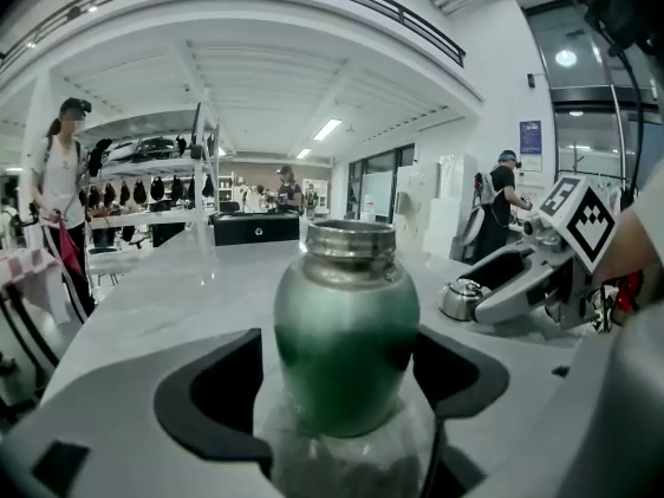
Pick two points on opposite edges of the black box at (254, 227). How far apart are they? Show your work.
Actual size: about 23.8 cm
Opposite edges: (214, 230), (298, 225)
Size in pixels = sqrt((298 - 214)^2 + (230 - 225)^2) = 84 px
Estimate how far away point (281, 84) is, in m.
2.101
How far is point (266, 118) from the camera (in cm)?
320.7
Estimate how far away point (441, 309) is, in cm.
20.1
